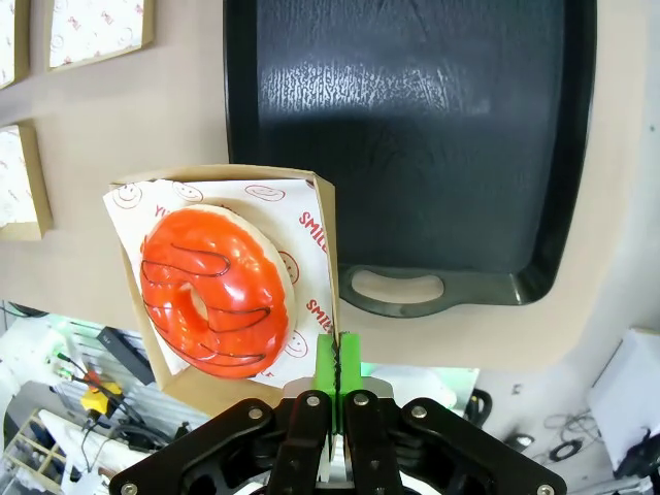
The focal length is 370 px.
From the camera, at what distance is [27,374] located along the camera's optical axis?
1.918 ft

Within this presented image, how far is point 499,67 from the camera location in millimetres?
247

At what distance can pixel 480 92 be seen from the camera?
259 millimetres

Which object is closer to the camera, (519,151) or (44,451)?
(519,151)

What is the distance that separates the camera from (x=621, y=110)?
9.58 inches

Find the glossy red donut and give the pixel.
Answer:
(212, 291)

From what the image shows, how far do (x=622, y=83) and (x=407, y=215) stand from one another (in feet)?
0.786

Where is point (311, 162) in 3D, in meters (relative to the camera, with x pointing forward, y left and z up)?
(0.304, 0.016, 0.078)

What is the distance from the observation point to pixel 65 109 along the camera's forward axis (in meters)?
0.307

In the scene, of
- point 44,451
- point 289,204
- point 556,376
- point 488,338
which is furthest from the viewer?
point 44,451

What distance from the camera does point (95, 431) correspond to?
0.793 m

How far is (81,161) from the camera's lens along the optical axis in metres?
0.334

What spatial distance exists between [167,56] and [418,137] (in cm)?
23.0

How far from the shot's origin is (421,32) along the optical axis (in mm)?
244

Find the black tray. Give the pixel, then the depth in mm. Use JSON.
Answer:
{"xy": [413, 134], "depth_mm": 283}

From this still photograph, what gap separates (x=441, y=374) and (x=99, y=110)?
0.600 metres

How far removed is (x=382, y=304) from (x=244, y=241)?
21.3 centimetres

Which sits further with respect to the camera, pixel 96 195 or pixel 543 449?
pixel 543 449

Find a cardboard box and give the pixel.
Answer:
[327, 222]

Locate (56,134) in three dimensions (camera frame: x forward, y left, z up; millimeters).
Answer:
(322, 307, 136)
